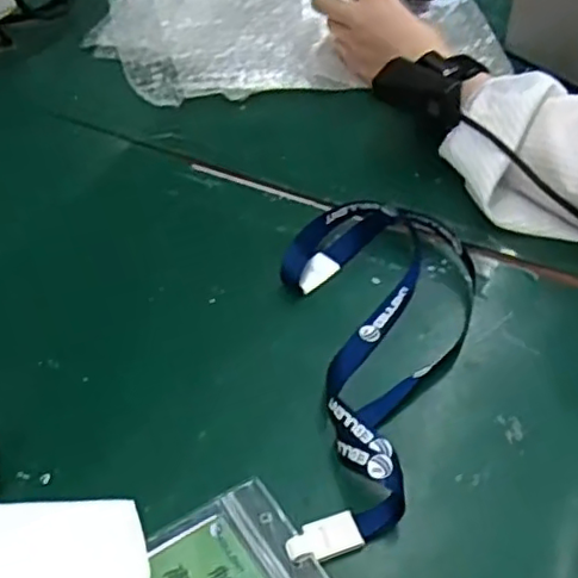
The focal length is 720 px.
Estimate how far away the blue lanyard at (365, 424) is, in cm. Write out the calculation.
Edges: (359, 202), (365, 545)
Real size ≈ 20.7 cm
Apparent size = sqrt((365 - 359)^2 + (545 - 202)^2) = 343 px
Depth = focal length * real size / apparent size = 720 * 20.7 / 343 = 43.5 cm
